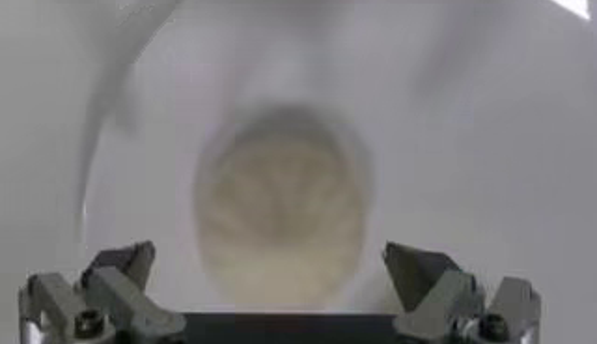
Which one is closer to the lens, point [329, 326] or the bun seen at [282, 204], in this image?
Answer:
Point [329, 326].
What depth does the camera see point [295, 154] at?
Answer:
Around 30.1 cm.
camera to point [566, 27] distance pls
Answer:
Around 30.3 cm.
